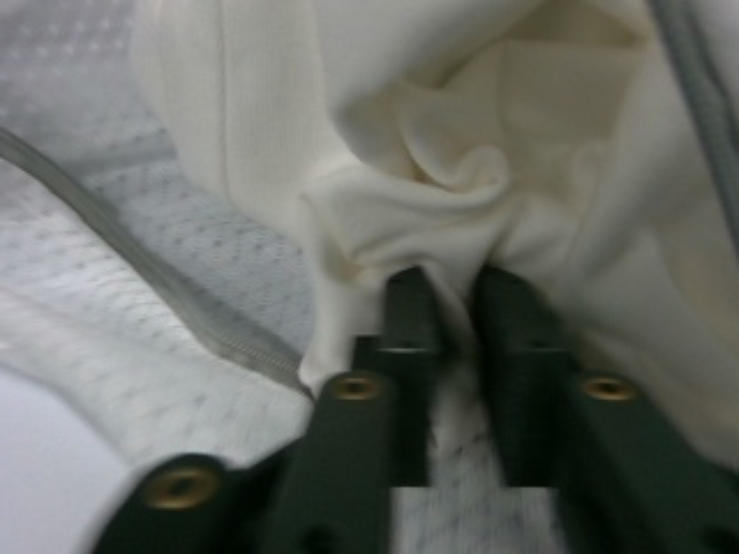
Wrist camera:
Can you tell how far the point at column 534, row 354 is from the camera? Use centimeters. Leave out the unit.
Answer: 7
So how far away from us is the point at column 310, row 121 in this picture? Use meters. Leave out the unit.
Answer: 0.11
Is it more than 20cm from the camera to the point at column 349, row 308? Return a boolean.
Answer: False
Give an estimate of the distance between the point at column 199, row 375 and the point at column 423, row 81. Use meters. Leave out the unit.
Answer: 0.08
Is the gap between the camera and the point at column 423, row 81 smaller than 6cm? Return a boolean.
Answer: False
